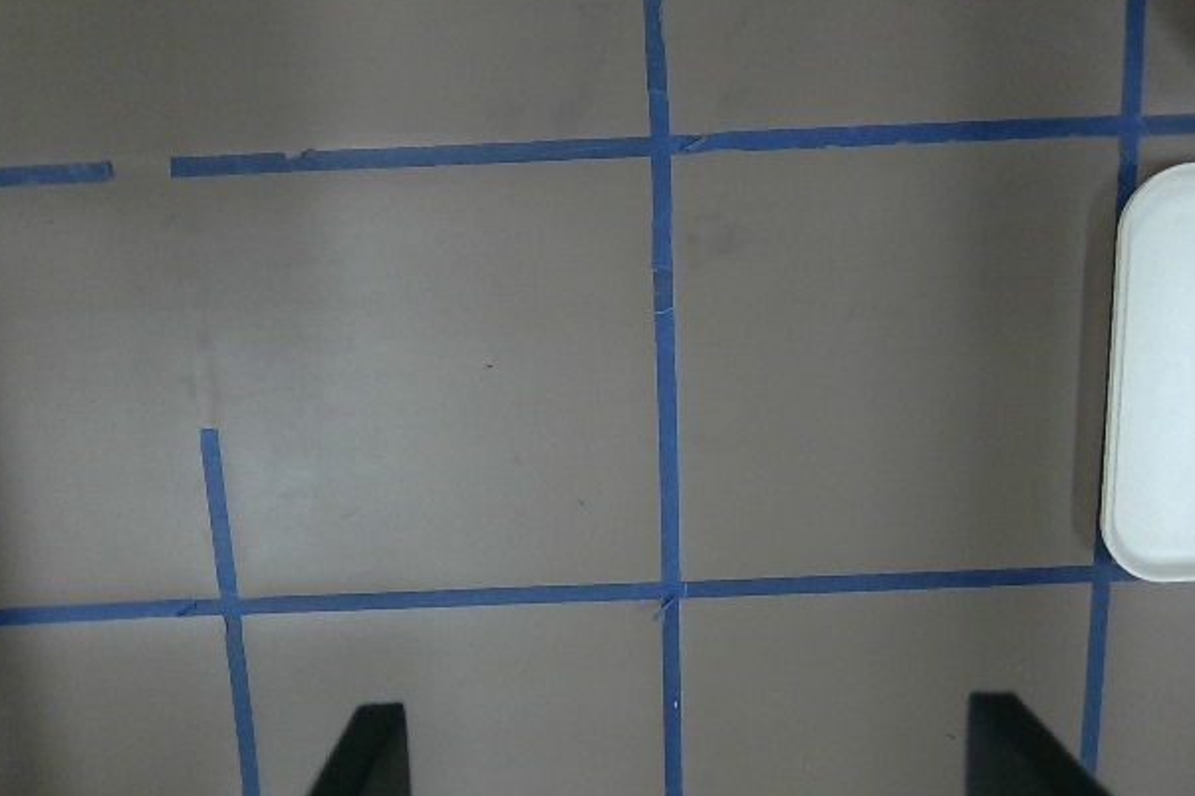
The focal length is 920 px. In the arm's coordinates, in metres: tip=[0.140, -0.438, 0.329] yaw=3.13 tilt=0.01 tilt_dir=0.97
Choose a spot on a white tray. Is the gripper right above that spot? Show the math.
White tray: pixel (1176, 388)
Going straight down, the gripper lands at: (641, 420)
Gap right in the picture: about 0.284 m
Gap up in the picture: about 0.010 m
Picture right, in the arm's axes = (cos(yaw), sin(yaw)) = (cos(3.13), sin(3.13)) = (-1.000, 0.012)
Picture up, in the arm's axes = (-sin(yaw), cos(yaw)) = (-0.012, -1.000)
Move = gap right * picture right + gap up * picture up = 0.284 * (-1.000, 0.012) + 0.010 * (-0.012, -1.000) = (-0.284, -0.007) m
Target = tip + move = (0.140, -0.438) + (-0.284, -0.007) = (-0.144, -0.445) m
Distance to move = sqrt((-0.284)^2 + (-0.007)^2) = 0.284 m
Lined up (within 0.02 m)? 0.284 >= 0.02, so no
